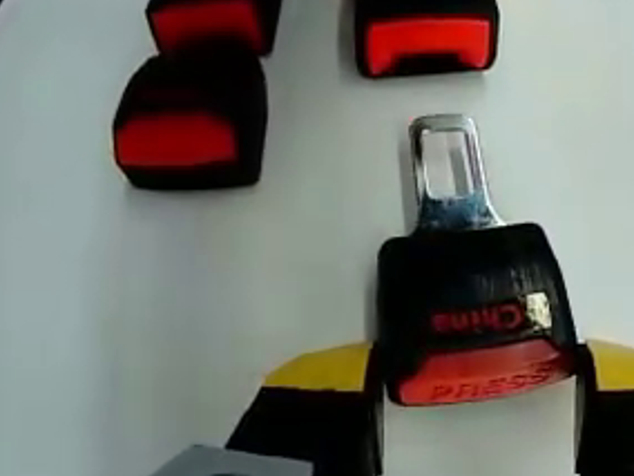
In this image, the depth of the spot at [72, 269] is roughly 167 millimeters.
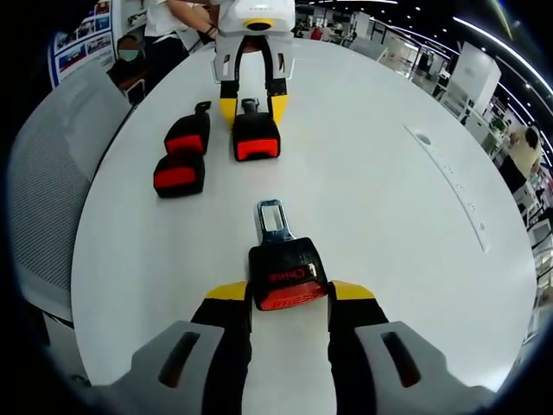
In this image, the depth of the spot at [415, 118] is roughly 358 millimeters.
